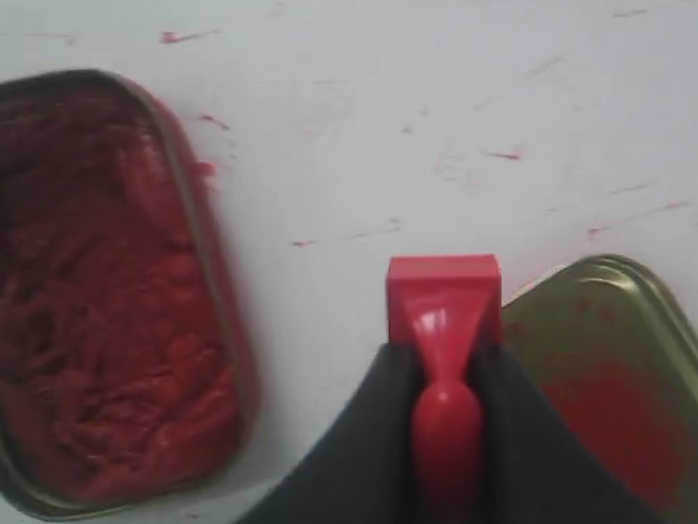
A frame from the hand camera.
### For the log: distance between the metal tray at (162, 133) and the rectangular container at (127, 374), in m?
Approx. 0.079 m

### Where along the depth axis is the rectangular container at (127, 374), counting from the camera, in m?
Approx. 0.226 m

